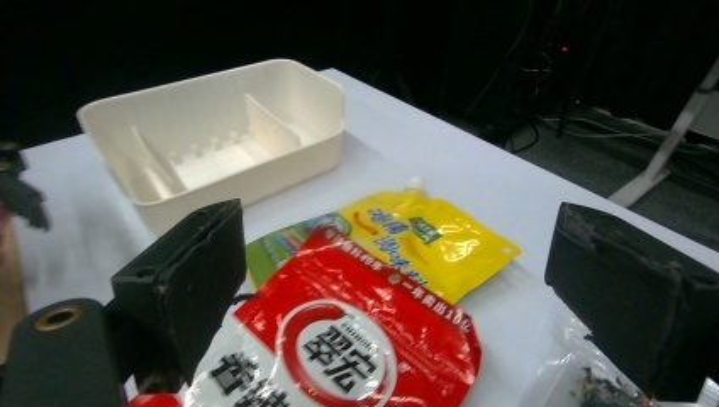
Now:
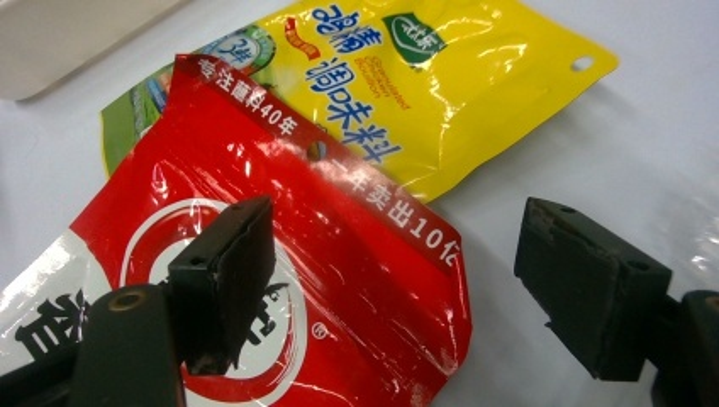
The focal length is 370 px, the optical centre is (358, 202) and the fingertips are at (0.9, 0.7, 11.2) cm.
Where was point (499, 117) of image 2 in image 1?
[473, 271]
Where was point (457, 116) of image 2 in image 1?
[452, 269]
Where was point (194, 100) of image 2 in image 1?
[319, 248]
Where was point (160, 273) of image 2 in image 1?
[304, 340]
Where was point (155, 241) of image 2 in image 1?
[299, 323]
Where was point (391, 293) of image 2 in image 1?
[438, 346]
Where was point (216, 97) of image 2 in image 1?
[333, 248]
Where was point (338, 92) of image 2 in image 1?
[393, 252]
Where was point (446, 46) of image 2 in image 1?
[441, 236]
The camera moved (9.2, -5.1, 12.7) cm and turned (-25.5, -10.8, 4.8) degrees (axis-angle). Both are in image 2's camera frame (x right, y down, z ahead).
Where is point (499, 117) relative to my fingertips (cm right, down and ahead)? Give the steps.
Same point in image 1: (473, 271)
Lens distortion: small
With the camera's turn undone = (473, 271) rotated by (25.5, 10.8, -4.8) degrees = (559, 87)
Shift in x = 559 − 499 = 60 px
Pixels from centre = 559 − 358 = 201 px
Depth = (focal length × move right − pixels from centre × move ahead) ÷ shift = (370 × 9.2 − 201 × 12.7) ÷ 60 = (3404 − 2552.7) ÷ 60 = 851.3 ÷ 60 = 14.2 cm
Right of the camera = (x − centre x) × depth ÷ focal length = (499 − 358) × 14.2 ÷ 370 = 5.4 cm
Down from the camera = (y − centre y) × depth ÷ focal length = (117 − 202) × 14.2 ÷ 370 = -3.3 cm
From the fingertips = (right, down, depth) − fingertips = (5.4, -3.3, 14.2) − (0.9, 0.7, 11.2) = (4.5, -4.0, 3.0) cm
If I closed now, would that point be between the fingertips? no
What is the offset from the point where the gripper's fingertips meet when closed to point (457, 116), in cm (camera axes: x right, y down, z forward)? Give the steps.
Same point in image 1: (452, 269)
Lens distortion: small
With the camera's turn undone = (452, 269) rotated by (25.5, 10.8, -4.8) degrees = (534, 87)
Shift in x = 534 − 457 = 77 px
Pixels from centre = 534 − 358 = 176 px
Depth = (focal length × move right − pixels from centre × move ahead) ÷ shift = (370 × 9.2 − 176 × 12.7) ÷ 77 = (3404 − 2235.2) ÷ 77 = 1168.8 ÷ 77 = 15.2 cm
Right of the camera = (x − centre x) × depth ÷ focal length = (457 − 358) × 15.2 ÷ 370 = 4.1 cm
Down from the camera = (y − centre y) × depth ÷ focal length = (116 − 202) × 15.2 ÷ 370 = -3.5 cm
From the fingertips = (right, down, depth) − fingertips = (4.1, -3.5, 15.2) − (0.9, 0.7, 11.2) = (3.2, -4.2, 4.0) cm
If I closed now, would that point be between the fingertips? no
